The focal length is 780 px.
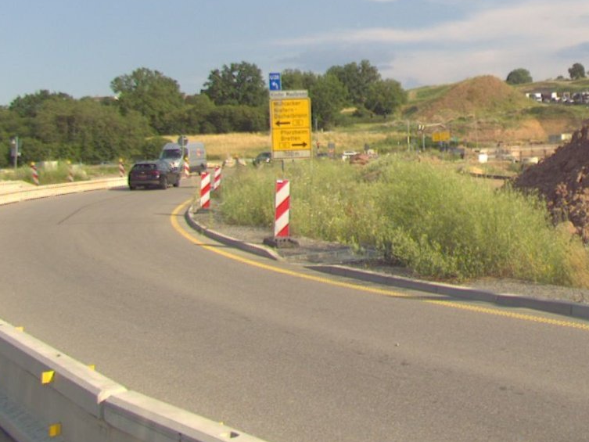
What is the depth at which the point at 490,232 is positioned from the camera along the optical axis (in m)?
9.93

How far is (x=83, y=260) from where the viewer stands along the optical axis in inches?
550

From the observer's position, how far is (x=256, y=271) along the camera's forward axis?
12.0 metres

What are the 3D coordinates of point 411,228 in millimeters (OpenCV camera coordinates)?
(1777, 119, 11794)

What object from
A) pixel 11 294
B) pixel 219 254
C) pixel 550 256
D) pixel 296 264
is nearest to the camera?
pixel 550 256

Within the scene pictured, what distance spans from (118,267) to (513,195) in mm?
6133

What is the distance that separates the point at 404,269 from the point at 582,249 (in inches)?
99.0

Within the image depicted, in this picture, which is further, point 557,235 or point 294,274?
point 294,274

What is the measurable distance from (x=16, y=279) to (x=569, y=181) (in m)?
14.3

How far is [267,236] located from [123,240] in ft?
10.2

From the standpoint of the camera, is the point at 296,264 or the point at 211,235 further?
the point at 211,235

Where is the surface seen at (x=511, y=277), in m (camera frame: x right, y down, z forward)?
(2.91, 0.76, 10.22)

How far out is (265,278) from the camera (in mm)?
11302

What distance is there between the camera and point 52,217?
26309 millimetres

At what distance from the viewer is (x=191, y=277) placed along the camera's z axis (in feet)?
37.2

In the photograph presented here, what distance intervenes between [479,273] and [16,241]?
1171 cm

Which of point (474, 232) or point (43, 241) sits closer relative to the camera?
point (474, 232)

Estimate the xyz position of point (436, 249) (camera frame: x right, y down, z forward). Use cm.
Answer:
(189, 38, 1022)

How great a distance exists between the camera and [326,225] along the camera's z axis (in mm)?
16549

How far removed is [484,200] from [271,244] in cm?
550

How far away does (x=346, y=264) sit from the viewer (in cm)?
1228

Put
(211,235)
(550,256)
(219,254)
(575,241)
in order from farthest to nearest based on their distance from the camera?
1. (211,235)
2. (219,254)
3. (575,241)
4. (550,256)

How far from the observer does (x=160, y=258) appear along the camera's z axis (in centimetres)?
1433
